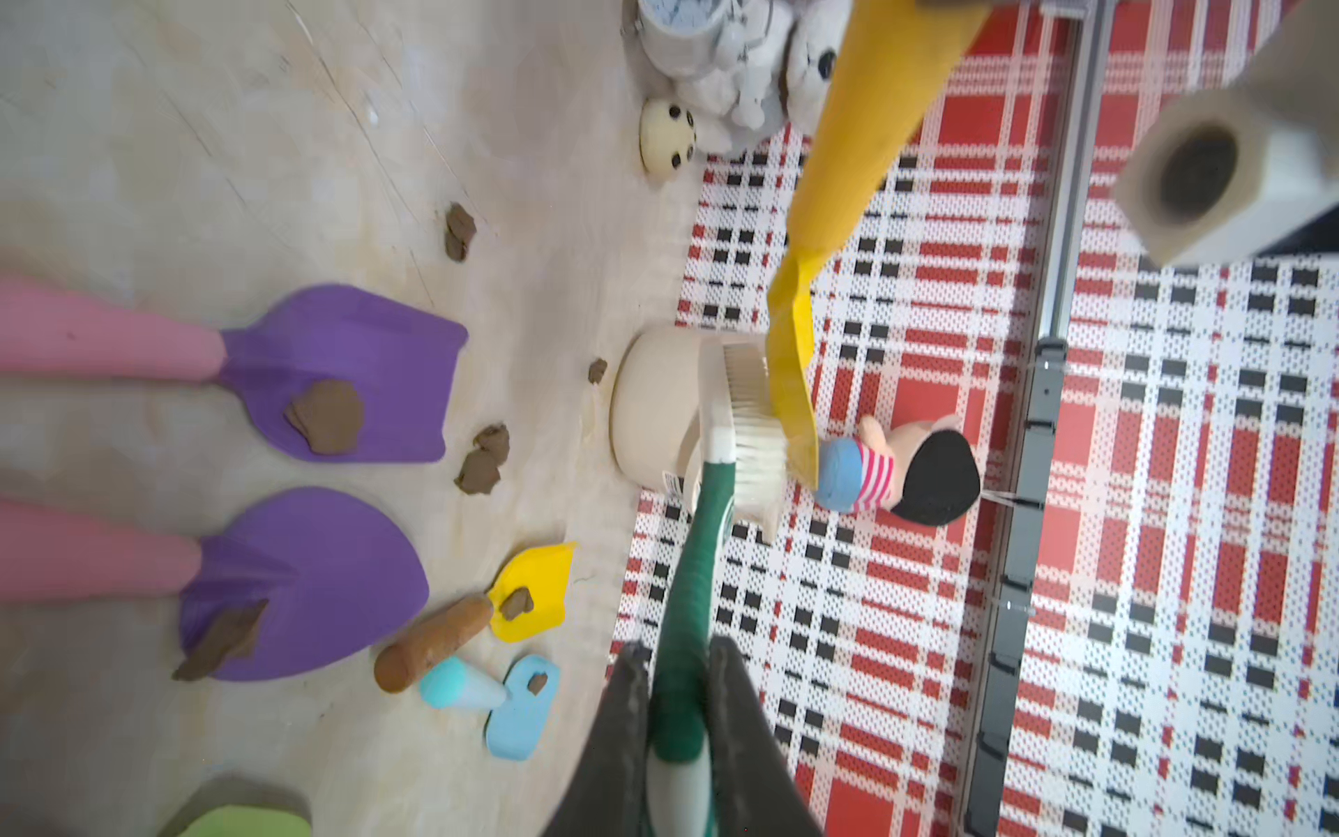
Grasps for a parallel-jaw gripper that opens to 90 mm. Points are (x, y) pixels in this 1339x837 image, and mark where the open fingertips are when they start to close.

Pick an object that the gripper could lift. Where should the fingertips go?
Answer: [[474, 504], [485, 415]]

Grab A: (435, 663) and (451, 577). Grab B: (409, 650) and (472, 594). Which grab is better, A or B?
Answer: A

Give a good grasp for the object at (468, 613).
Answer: [[381, 697], [407, 596]]

